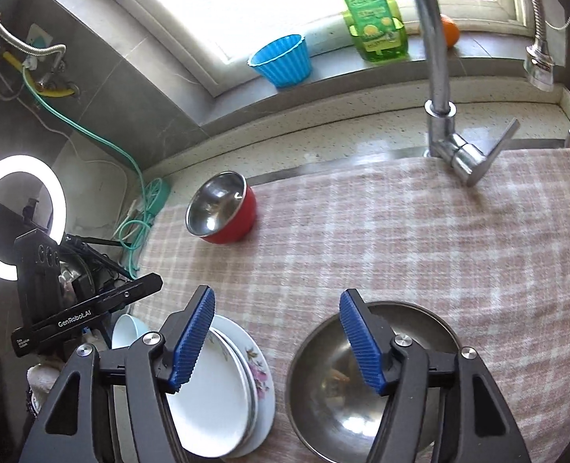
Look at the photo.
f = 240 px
Q1. Tell me if the large steel bowl near [357, 398] is beyond 90 millimeters from the camera. True or false?
A1. True.

Q2. Along the viewing direction, how far away is the steel faucet near [444, 110] in millimetres?
A2. Relative to the camera, the steel faucet near [444, 110] sits at a depth of 194 millimeters.

Q3. please estimate depth for the blue cup near [282, 60]
(Unit: millimetres)
A3. In camera coordinates, the blue cup near [282, 60] has a depth of 322 millimeters.

Q4. i need the depth for the pink checked cloth near [393, 248]
(Unit: millimetres)
A4. The distance from the camera to the pink checked cloth near [393, 248] is 247 millimeters.

Q5. Estimate the distance between the camera and the spot at [289, 22]. (Unit: millimetres)
A5. The distance from the camera to the spot at [289, 22] comes out to 359 millimeters.

Q6. distance from camera to the spot at [333, 234] in millimetres?
A6. The camera sees the spot at [333, 234] at a depth of 288 millimeters.

Q7. Identify whichever of the spot at [270, 436] and the spot at [174, 61] lies farther from the camera.
A7. Between the spot at [270, 436] and the spot at [174, 61], the one lying at greater depth is the spot at [174, 61].

